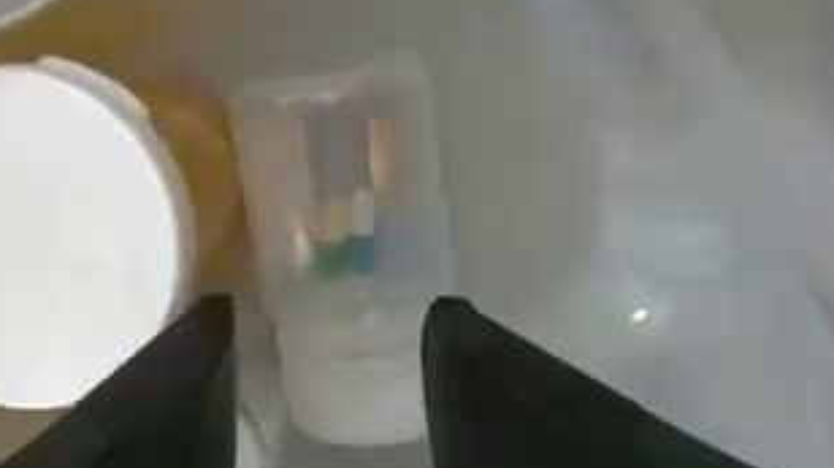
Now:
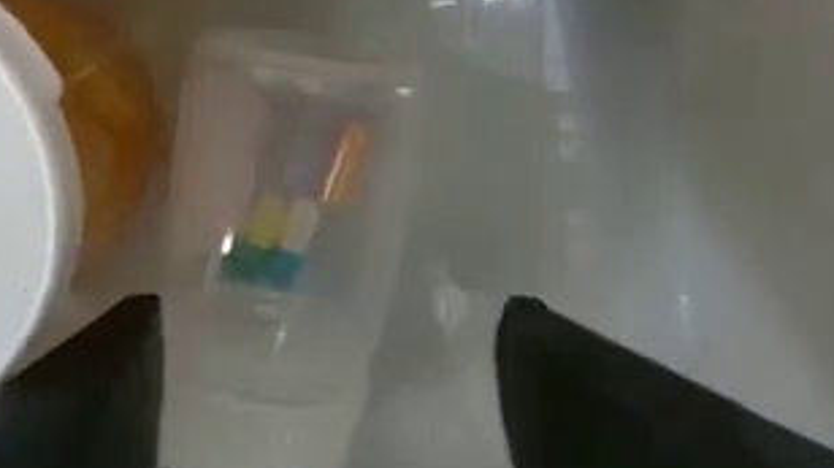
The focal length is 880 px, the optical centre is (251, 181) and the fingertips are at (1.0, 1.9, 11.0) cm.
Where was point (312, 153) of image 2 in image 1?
[349, 153]
